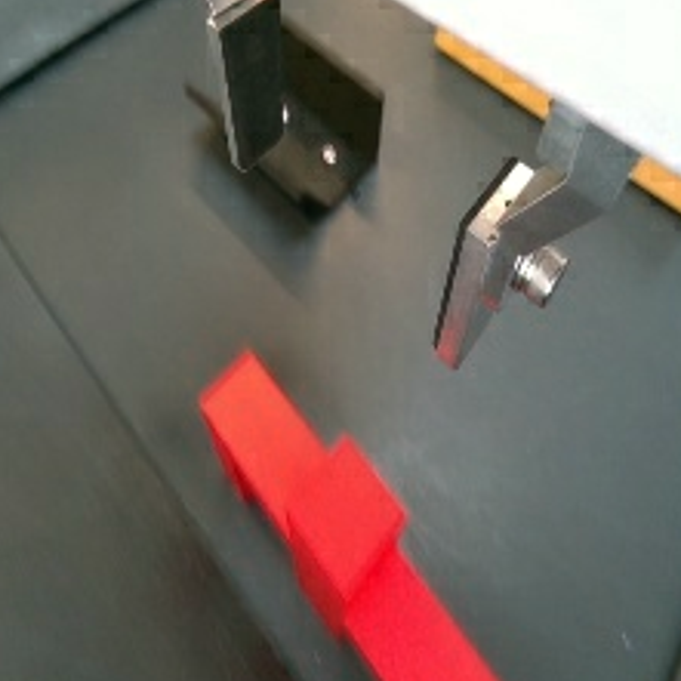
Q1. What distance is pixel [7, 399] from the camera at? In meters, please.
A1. 0.238 m

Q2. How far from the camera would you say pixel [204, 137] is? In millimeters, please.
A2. 382 mm

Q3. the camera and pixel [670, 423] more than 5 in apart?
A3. yes

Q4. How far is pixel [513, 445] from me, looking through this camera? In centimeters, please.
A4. 28.8 cm

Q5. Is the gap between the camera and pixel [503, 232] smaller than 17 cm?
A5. yes

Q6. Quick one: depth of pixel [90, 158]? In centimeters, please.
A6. 37.0 cm

